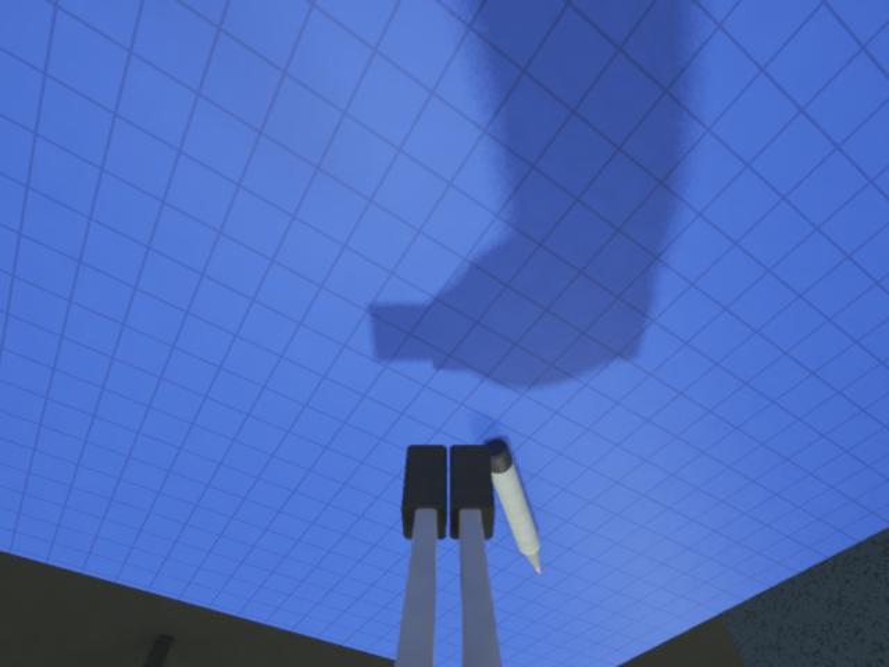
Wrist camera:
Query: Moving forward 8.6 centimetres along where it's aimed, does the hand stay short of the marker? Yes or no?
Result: no
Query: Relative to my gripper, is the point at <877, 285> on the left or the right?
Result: right
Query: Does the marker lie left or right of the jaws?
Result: right
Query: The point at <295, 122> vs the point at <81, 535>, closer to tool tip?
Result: the point at <295, 122>
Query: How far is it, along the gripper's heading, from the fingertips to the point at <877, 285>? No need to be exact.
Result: 5 centimetres
